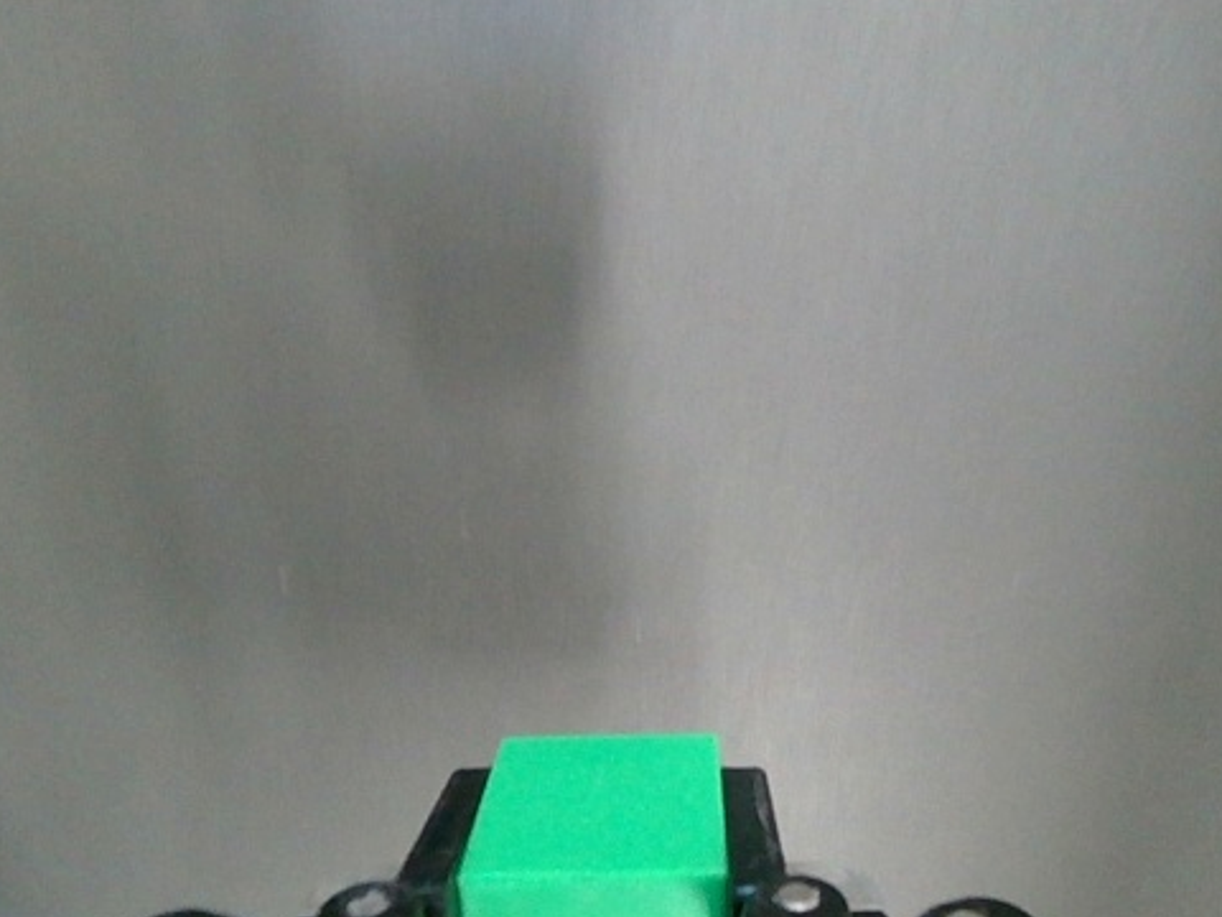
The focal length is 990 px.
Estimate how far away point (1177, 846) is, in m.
0.29
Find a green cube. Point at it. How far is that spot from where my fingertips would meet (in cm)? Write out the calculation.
Where the fingertips would meet: pixel (610, 868), depth ≈ 16.4 cm
Green cube: pixel (596, 892), depth ≈ 12.2 cm
Forward = object depth - fingertip depth = 12.2 - 16.4 = -4.2 cm
Right of the fingertips ≈ 0.1 cm
Down from the fingertips ≈ -1.3 cm
Total distance = √(forward² + right² + down²) = √((-4.2)² + 0.1² + (-1.3)²) = 4.4 cm
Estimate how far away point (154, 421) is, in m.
0.22
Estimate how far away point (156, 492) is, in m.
0.23
